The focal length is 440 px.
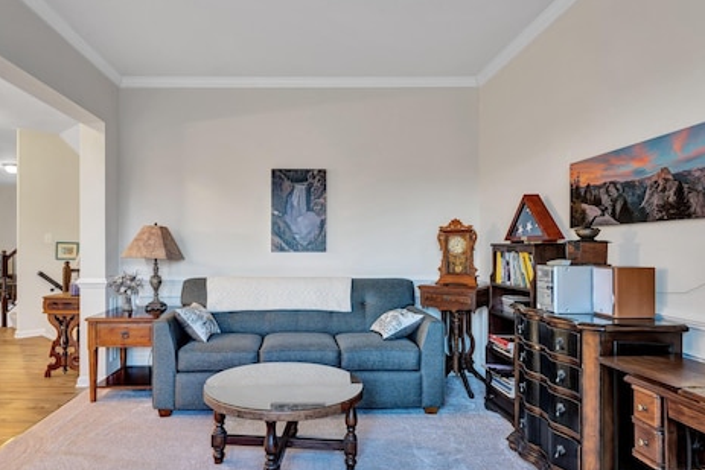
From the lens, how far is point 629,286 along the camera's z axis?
2.19 metres

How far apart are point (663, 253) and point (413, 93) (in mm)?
2524

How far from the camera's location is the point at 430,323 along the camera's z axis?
10.5 feet

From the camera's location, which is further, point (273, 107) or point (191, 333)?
point (273, 107)

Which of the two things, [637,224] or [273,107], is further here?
[273,107]

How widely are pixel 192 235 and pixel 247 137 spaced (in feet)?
3.35

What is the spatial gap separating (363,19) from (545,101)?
1355 mm

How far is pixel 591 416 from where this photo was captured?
6.64 ft

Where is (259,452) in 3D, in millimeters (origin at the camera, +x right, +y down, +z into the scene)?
(-538, 1248, 2459)

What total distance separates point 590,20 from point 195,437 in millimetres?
3395

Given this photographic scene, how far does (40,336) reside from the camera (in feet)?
17.3

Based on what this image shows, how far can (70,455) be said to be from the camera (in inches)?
90.1

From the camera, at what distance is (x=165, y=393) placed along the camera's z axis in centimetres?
289

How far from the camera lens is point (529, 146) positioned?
341 centimetres

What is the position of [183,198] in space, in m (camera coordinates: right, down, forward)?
(-1.55, -0.33, 3.91)

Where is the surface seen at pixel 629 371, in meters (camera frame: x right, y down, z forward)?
(1.05, 0.53, 1.81)

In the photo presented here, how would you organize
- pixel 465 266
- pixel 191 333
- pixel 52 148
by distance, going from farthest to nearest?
pixel 52 148
pixel 465 266
pixel 191 333

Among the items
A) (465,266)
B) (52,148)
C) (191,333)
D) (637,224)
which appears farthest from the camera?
(52,148)

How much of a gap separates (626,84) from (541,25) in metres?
0.95

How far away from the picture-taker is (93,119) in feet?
11.3

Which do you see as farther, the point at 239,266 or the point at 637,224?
the point at 239,266

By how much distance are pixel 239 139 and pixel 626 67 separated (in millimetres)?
2854

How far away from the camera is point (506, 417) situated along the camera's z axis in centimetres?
309
